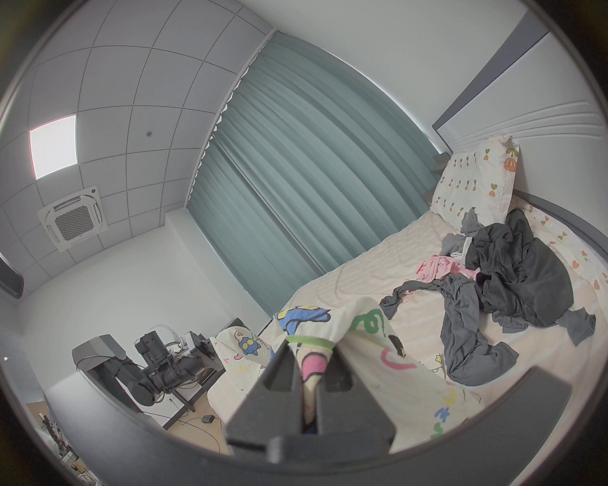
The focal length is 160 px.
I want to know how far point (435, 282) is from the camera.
0.44m

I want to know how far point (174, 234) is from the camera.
2.61m

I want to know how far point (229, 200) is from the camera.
2.26m

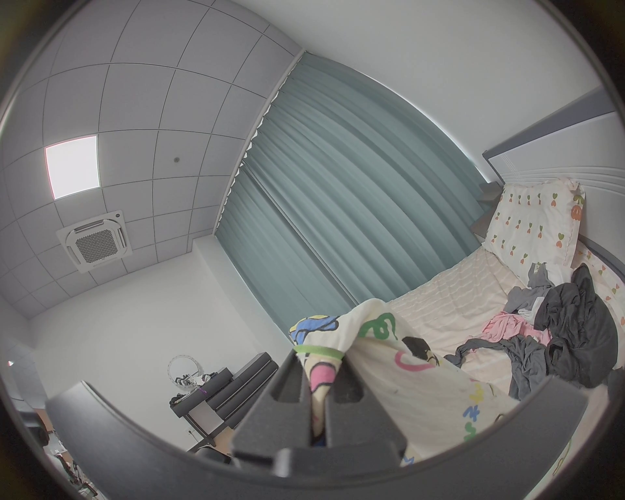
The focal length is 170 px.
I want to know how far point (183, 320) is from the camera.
2.21m

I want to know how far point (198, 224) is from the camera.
2.63m

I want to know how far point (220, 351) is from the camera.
2.28m

